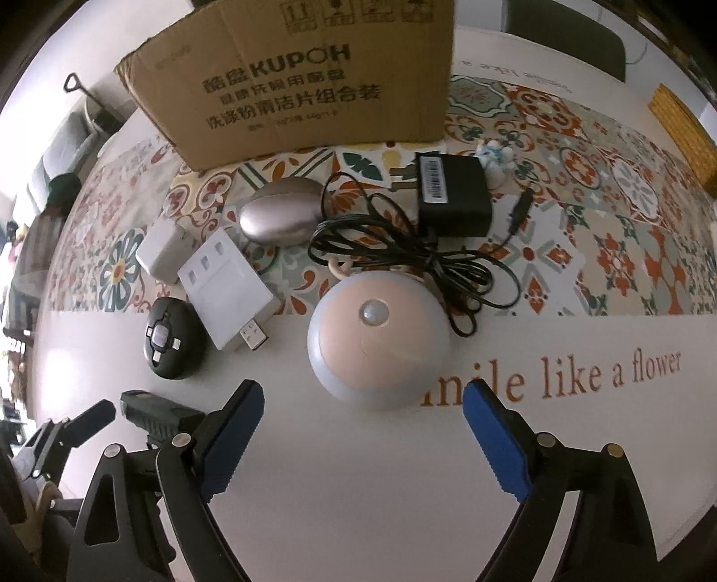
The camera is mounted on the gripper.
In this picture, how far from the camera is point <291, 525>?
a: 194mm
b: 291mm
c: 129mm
c

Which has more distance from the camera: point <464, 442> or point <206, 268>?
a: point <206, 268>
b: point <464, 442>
a

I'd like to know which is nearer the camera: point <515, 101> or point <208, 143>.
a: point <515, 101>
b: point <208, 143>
b

